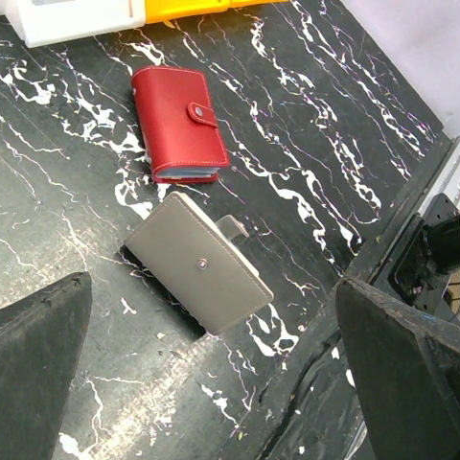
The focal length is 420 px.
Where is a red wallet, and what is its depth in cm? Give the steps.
Location: (188, 153)
Edges: (166, 67), (194, 182)
Size in pixels = sqrt((194 - 166)^2 + (182 - 67)^2) = 118 px
Physical size ≈ 11.0 cm
Depth = focal length * physical size / size in pixels = 420 * 11.0 / 118 = 39.2 cm
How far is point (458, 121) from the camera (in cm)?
68.7
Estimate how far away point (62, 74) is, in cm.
37.1
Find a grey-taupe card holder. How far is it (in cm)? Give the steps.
Location: (179, 243)
Edges: (157, 207), (255, 310)
Size in pixels = sqrt((255 - 157)^2 + (310 - 207)^2) = 142 px
Physical size ≈ 10.4 cm
Depth = focal length * physical size / size in pixels = 420 * 10.4 / 142 = 30.8 cm
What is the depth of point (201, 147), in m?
0.372
